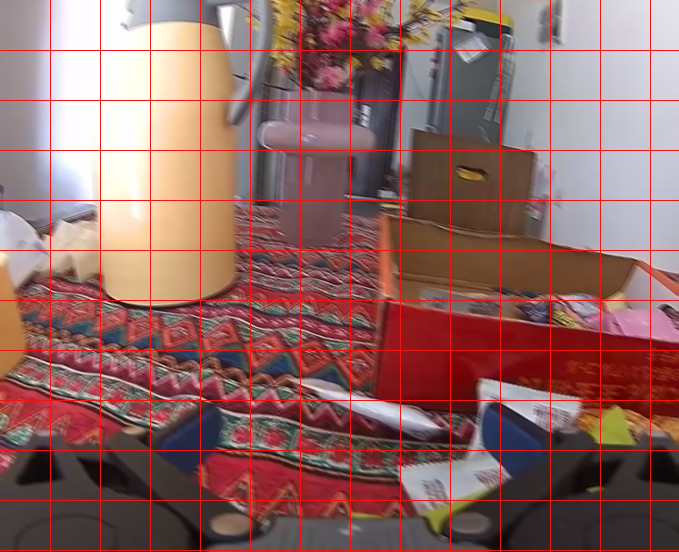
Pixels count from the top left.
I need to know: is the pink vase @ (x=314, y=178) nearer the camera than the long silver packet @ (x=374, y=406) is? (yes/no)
no
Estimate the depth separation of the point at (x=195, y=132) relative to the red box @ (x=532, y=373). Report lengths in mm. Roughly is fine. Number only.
80
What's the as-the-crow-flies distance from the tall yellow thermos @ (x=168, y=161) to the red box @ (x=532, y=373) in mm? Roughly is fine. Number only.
301
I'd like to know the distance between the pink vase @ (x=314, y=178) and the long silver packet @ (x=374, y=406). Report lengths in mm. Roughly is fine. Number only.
370
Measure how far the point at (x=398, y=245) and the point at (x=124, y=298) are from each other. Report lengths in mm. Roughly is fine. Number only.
279
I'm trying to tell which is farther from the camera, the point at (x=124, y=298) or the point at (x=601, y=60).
point at (x=601, y=60)
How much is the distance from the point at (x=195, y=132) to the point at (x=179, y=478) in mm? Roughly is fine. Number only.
287
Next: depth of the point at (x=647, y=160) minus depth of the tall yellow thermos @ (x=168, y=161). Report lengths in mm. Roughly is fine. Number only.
763
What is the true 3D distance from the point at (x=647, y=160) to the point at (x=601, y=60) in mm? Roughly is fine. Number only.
623
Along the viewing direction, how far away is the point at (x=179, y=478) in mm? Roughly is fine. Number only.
70
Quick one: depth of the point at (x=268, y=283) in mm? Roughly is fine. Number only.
401
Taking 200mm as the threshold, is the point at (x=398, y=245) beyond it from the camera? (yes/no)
yes
